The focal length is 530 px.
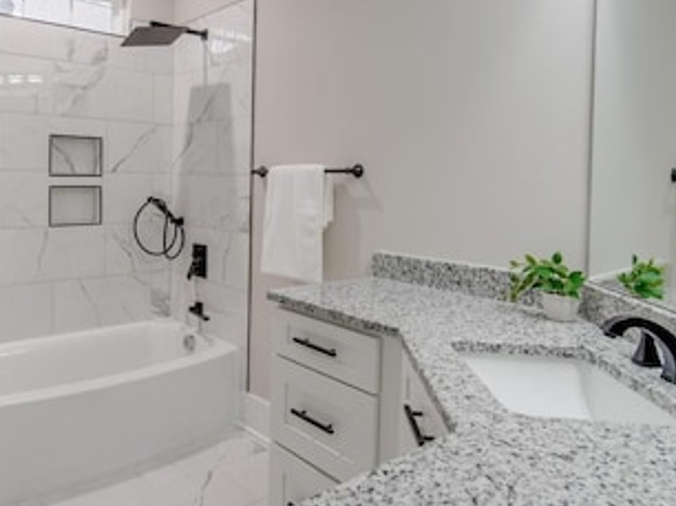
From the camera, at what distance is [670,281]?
61.0 inches

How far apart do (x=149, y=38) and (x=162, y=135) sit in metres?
0.70

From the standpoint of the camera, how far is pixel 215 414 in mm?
2685

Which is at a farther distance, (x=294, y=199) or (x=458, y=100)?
(x=294, y=199)

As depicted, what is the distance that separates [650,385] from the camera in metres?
1.19

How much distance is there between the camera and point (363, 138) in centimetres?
225

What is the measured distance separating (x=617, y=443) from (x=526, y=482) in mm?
235

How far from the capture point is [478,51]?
1910 mm

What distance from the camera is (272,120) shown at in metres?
2.57

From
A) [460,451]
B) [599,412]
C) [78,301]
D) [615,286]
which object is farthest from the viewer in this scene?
[78,301]

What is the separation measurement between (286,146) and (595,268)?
138cm

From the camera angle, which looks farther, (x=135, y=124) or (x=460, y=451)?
(x=135, y=124)

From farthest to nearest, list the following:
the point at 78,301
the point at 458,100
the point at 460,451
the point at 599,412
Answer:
the point at 78,301, the point at 458,100, the point at 599,412, the point at 460,451

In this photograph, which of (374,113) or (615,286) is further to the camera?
(374,113)

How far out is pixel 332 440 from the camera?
1683 millimetres

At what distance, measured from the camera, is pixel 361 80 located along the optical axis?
2.22m

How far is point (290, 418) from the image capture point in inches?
71.4

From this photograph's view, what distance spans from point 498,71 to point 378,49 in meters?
0.51

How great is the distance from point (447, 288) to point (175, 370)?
130 centimetres

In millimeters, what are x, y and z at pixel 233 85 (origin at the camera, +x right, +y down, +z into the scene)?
(-591, -924, 2758)

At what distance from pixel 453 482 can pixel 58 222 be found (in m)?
2.63

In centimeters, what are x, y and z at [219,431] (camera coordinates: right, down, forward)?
(-63, 88, 272)

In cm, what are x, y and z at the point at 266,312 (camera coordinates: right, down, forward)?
(-39, 28, 270)
